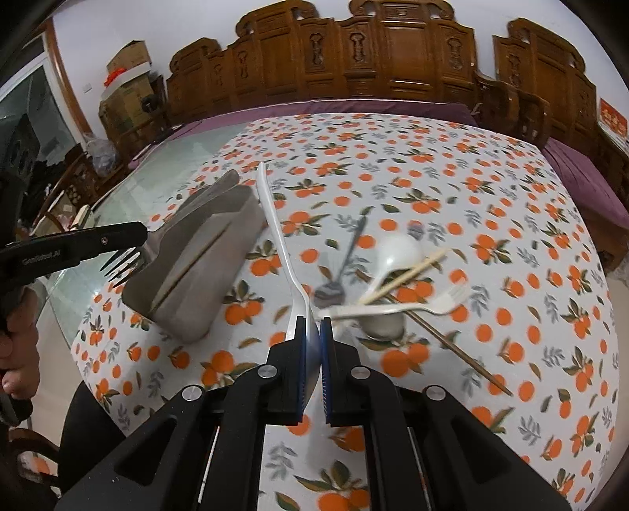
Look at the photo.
The camera's distance to the orange-print tablecloth at pixel (471, 177) is greater than its distance to the white ceramic spoon at pixel (397, 251) by 3.4 inches.
The tray at pixel (188, 314) appears at a camera distance of 8.4 inches.
The depth of point (172, 338) is 9.6 inches.
Relative to the camera, the white plastic fork at pixel (428, 306) sits at a depth of 8.4 inches.
In terms of distance to the camera, between the metal spoon at pixel (334, 291) and point (503, 142) the larger belongs to point (503, 142).
Point (400, 397) is at a depth of 2.7 inches.
The estimated depth of point (447, 245) from the camera is 10.0 inches.
